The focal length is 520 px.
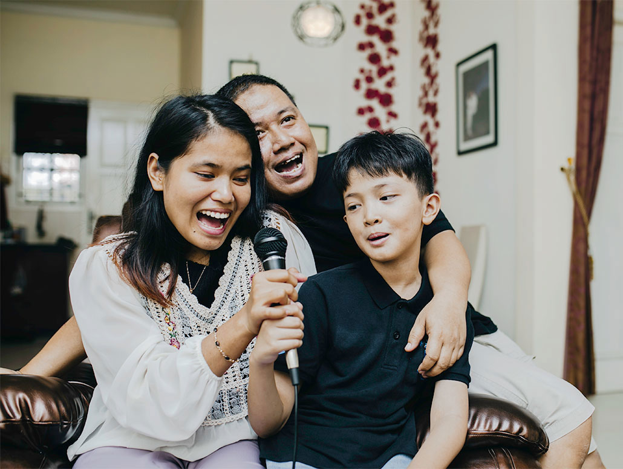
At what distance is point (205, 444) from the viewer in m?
1.17

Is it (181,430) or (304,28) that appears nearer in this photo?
(181,430)

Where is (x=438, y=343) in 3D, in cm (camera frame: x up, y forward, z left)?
(-24, 114, -28)

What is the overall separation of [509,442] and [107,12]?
254 inches

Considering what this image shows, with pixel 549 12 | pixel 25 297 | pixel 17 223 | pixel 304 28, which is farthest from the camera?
pixel 17 223

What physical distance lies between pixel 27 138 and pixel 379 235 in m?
6.22

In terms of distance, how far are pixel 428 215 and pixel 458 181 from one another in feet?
9.64

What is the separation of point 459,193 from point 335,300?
3112mm

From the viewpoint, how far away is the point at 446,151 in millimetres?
4305

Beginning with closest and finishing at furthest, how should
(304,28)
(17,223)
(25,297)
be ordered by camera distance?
(304,28) < (25,297) < (17,223)

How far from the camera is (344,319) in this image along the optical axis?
121 centimetres

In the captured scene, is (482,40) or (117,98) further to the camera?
(117,98)

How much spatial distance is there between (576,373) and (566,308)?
0.41 metres

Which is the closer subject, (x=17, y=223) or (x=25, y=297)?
(x=25, y=297)

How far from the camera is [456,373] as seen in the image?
3.92 feet

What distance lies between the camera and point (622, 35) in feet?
11.9

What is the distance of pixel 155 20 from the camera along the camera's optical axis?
6223 millimetres

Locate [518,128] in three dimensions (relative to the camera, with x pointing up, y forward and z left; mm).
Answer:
(696, 3385, -1355)

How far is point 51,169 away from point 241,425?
610 centimetres

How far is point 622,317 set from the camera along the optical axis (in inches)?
144

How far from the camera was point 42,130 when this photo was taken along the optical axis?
620 centimetres

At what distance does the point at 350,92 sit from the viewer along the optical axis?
4664mm

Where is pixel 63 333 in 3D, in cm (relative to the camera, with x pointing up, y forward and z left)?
(-27, 138, 66)
